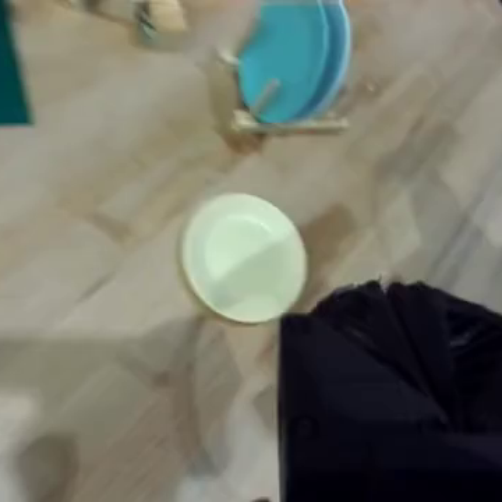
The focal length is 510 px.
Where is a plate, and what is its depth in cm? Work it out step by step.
Pixel: (241, 243)
Opposite edges: (244, 194), (244, 322)
Span in pixels = 322 - 194 = 128 px
Real span ~ 11.4 cm
Depth = focal length * real span / span in pixels = 510 * 11.4 / 128 = 45.4 cm
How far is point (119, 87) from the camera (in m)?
0.439
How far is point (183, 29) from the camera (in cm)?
45.4
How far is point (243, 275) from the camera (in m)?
0.430
